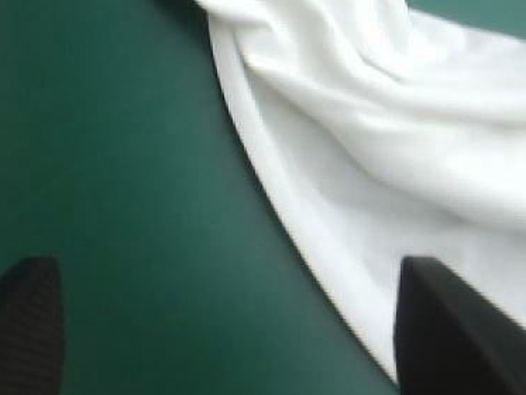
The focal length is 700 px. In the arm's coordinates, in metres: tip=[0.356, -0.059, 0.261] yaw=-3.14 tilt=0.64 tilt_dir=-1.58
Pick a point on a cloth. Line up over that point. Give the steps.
Cloth: at (406, 131)
Going straight down, the gripper lands at: (231, 314)
Error right in the picture ≈ 0.078 m
Error up in the picture ≈ 0.074 m
Picture right, in the arm's axes = (cos(yaw), sin(yaw)) = (cos(-3.14), sin(-3.14)) = (-1.000, -0.002)
Picture up, in the arm's axes = (-sin(yaw), cos(yaw)) = (0.002, -1.000)
Move = error right * picture right + error up * picture up = 0.078 * (-1.000, -0.002) + 0.074 * (0.002, -1.000) = (-0.078, -0.074) m
Goal = tip + move = (0.356, -0.059) + (-0.078, -0.074) = (0.278, -0.133) m
Distance to move = sqrt((-0.078)^2 + (-0.074)^2) = 0.108 m
Lined up to begin with (within 0.02 m)? 0.108 >= 0.02, so no
